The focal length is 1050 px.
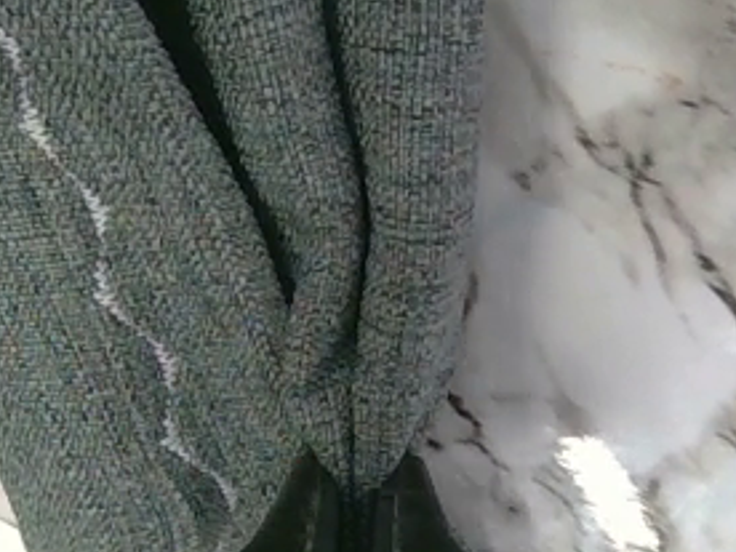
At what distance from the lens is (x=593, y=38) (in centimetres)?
12.6

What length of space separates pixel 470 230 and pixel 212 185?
0.101ft

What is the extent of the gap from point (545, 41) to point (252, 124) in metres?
0.037

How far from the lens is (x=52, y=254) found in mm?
134

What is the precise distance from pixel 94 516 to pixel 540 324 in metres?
0.070

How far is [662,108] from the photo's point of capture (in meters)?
0.127

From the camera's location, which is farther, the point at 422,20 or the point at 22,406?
the point at 22,406

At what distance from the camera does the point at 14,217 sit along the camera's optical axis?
0.435ft

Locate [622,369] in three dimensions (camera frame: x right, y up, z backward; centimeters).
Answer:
(3.5, -1.3, -14.2)

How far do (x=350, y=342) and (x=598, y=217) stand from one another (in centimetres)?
3.6

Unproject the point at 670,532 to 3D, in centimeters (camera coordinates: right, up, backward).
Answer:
(4.4, -3.8, -15.0)

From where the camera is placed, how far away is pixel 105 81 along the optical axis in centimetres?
12.0

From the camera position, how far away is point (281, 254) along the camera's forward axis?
0.410 ft

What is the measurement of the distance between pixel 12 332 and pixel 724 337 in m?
0.094

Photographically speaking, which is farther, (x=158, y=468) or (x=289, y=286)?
(x=158, y=468)

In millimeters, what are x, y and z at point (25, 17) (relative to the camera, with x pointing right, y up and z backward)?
(-38, 28, -118)

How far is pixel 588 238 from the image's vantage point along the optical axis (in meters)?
0.136

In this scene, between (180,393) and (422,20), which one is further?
(180,393)

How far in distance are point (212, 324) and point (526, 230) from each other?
0.042 m

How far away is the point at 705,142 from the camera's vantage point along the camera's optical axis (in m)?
0.127

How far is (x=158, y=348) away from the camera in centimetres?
13.8
